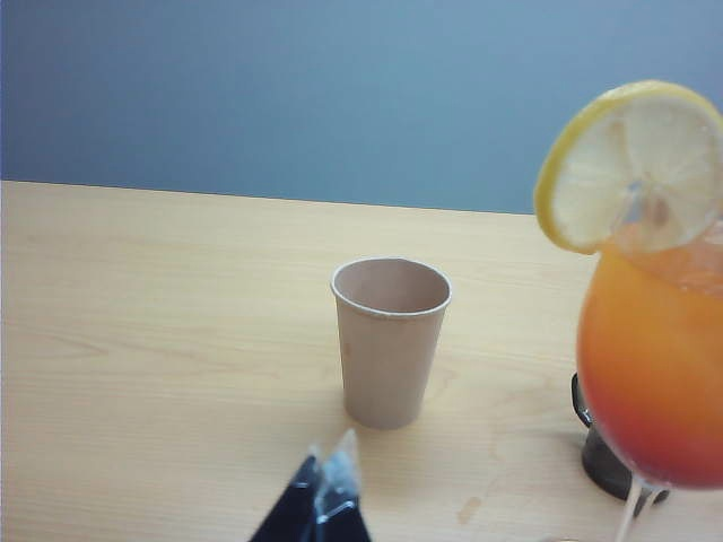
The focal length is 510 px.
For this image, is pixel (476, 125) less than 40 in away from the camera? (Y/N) Y
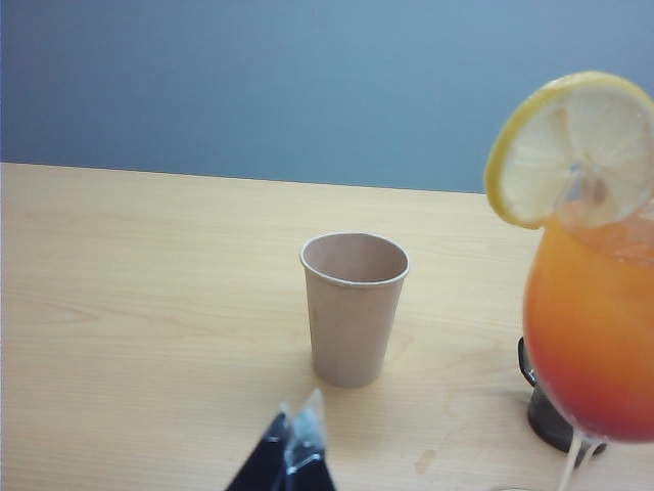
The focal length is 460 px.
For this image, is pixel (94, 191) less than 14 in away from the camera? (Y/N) N
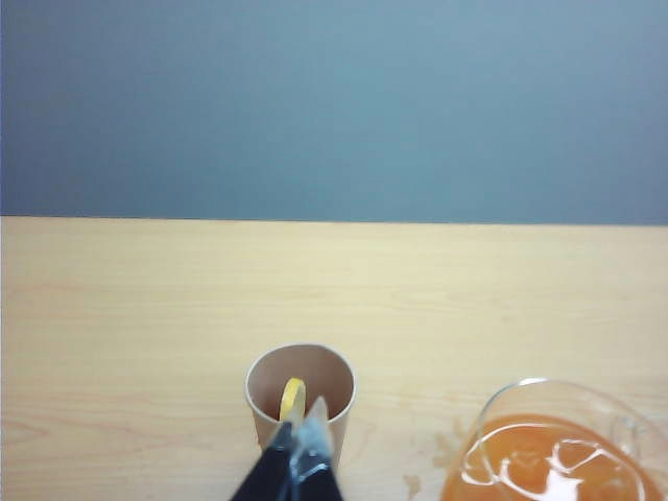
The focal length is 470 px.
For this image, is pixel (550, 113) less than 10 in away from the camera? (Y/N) N
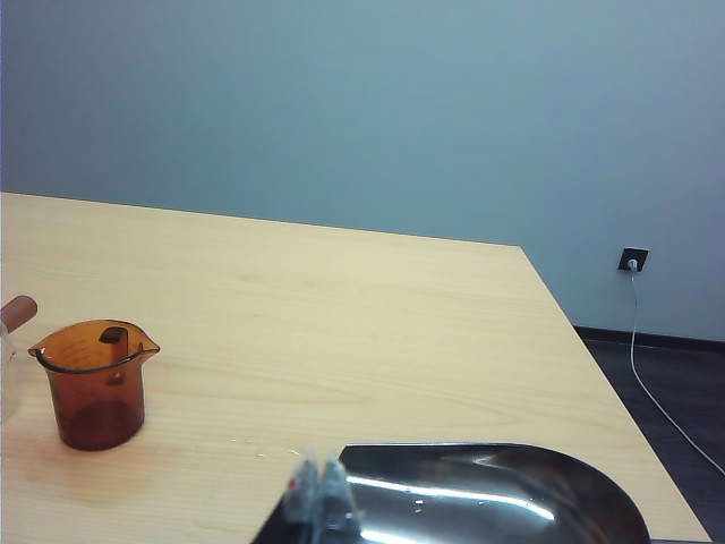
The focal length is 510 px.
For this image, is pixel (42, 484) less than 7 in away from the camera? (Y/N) N
